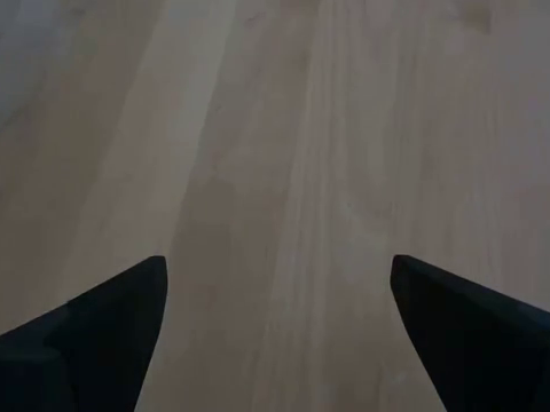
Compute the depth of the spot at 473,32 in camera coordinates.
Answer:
Estimated at 20.5cm.
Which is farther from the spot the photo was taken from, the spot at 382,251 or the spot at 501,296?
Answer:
It's the spot at 382,251.
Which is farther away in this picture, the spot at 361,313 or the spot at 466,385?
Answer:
Farther: the spot at 361,313
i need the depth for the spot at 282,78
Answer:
It's 19.6cm away.
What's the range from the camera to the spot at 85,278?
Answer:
I'd say 15.5cm.
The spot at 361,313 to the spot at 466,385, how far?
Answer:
Just about 7.1cm.
